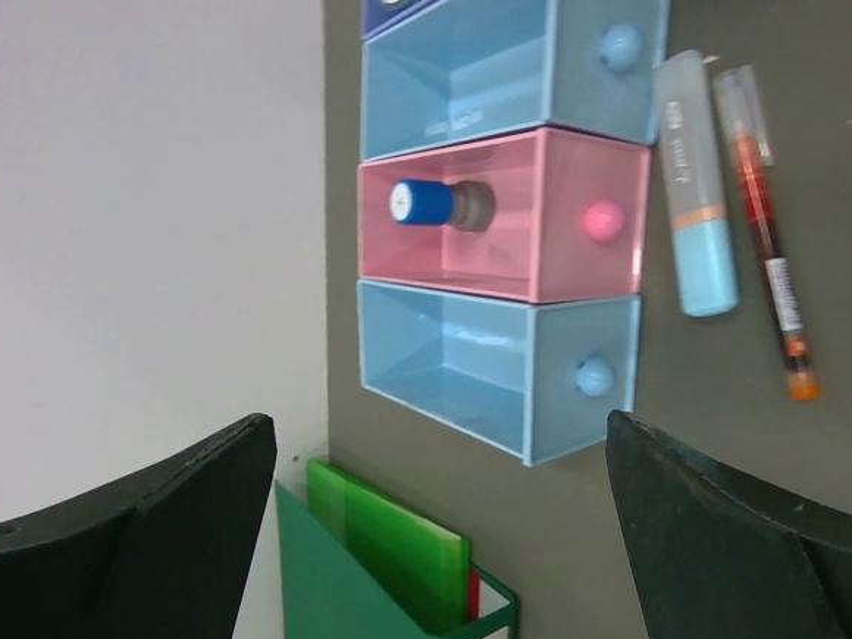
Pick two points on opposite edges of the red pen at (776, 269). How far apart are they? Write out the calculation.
Actual size ~ 14.2 cm
Endpoints: (731, 71), (806, 400)
Size in the image = sqrt((806 - 731)**2 + (400 - 71)**2) = 337 px
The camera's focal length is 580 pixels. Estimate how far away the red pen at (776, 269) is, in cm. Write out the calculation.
Distance from the camera = focal length * actual size / size in the image = 580 * 14.2 / 337 = 24.4 cm
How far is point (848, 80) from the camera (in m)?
0.214
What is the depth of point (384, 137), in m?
0.375
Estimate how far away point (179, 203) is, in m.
0.500
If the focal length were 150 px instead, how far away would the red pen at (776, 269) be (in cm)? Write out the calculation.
Distance from the camera = focal length * actual size / size in the image = 150 * 14.2 / 337 = 6.3 cm
